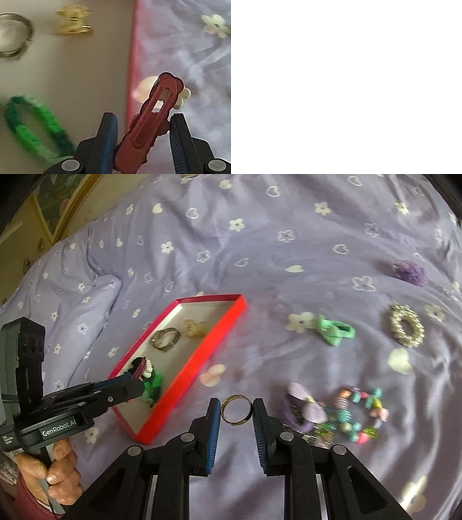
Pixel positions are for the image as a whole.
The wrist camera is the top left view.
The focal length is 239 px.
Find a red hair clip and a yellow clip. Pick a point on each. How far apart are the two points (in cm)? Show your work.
Red hair clip: at (150, 121), depth ~ 11.7 cm
Yellow clip: at (73, 20), depth ~ 23.8 cm
Offset across the image ~ 10.4 cm
Depth offset = 23.8 - 11.7 = 12.1 cm
Total distance = sqrt(offset across the image**2 + depth offset**2) = sqrt(10.4**2 + 12.1**2) = 16.0 cm
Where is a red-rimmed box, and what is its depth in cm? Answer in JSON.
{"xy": [133, 22], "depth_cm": 25.6}
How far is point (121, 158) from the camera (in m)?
0.106
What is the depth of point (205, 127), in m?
0.213
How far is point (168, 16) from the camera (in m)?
0.304
